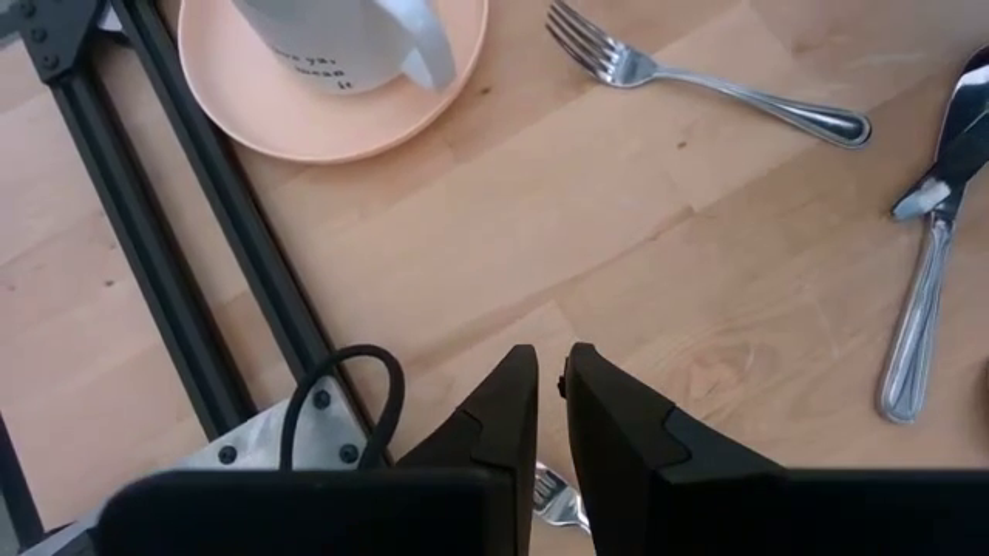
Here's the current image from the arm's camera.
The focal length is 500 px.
> How should I move — left/right, up/down — so the gripper aims at the saucer at pixel [334, 115]?
(A) right 108 mm, then down 48 mm
(B) left 108 mm, then down 48 mm
(C) right 108 mm, then up 48 mm
(D) left 108 mm, then up 48 mm
D
> What is the remaining forward travel for the fingers to reach the saucer at pixel [334, 115]?
(A) 106 mm
(B) 214 mm
B
